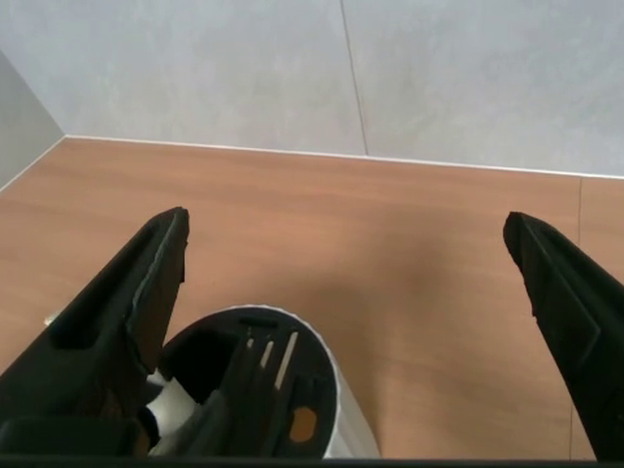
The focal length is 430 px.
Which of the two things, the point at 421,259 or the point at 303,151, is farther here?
the point at 303,151

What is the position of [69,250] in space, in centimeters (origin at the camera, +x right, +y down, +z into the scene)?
(-43.1, 2.9, 75.9)

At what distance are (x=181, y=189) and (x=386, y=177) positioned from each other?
38.9 cm

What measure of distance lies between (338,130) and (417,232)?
0.858 ft

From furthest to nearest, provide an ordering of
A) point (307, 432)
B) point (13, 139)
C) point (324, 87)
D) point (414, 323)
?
point (13, 139), point (324, 87), point (414, 323), point (307, 432)

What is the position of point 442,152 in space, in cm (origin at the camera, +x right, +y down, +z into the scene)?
(21.9, -13.6, 70.8)

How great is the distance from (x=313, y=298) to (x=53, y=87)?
0.841 metres

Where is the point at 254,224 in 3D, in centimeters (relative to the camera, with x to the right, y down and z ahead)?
(-9.5, -1.6, 70.1)

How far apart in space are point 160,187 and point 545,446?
73.9 centimetres

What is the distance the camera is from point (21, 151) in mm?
985

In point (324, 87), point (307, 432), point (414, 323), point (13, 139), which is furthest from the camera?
point (13, 139)

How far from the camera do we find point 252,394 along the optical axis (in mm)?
269

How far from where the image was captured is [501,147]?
66.2 centimetres

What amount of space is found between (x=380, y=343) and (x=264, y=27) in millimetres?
505

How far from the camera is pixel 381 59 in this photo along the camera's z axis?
63.0 cm

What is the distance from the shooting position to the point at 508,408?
42.4 centimetres

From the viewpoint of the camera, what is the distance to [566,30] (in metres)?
0.513

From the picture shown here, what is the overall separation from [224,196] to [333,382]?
0.562 meters

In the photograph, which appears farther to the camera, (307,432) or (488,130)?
(488,130)

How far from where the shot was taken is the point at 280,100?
0.761 meters

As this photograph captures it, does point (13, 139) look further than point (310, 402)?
Yes

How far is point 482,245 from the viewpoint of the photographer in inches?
22.45

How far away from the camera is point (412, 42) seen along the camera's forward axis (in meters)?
0.593
